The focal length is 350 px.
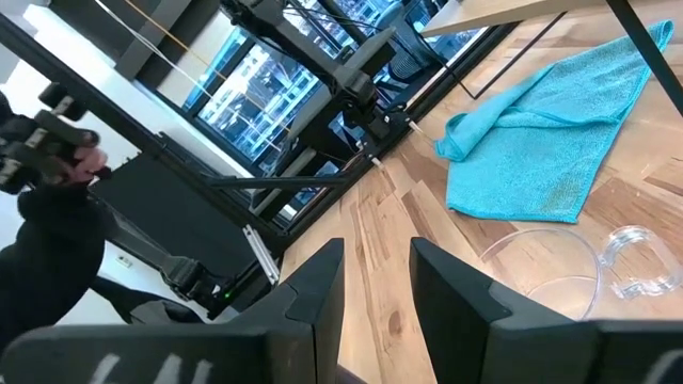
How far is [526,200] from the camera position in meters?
0.342

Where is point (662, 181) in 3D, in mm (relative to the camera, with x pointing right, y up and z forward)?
(233, 8, 252)

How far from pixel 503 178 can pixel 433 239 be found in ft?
0.347

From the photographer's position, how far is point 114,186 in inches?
93.97

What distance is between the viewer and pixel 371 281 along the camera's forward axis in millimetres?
458

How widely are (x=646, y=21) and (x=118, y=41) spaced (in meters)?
3.308

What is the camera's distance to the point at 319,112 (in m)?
1.020

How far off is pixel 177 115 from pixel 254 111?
25.80 inches

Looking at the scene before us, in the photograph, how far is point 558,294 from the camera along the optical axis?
0.832 ft

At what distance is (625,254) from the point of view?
0.778 feet

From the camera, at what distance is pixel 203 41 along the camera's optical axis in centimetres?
282.6

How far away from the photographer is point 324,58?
2.291ft

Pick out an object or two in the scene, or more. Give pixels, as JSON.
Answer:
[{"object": "glass cup", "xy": [544, 266]}]

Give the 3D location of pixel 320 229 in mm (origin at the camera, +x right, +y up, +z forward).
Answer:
(-59, -81, 753)

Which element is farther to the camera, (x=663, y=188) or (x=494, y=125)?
(x=494, y=125)

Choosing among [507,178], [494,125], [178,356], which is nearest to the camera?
[178,356]

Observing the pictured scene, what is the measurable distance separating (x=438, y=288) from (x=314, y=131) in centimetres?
99.7

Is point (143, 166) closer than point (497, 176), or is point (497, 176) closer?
point (497, 176)
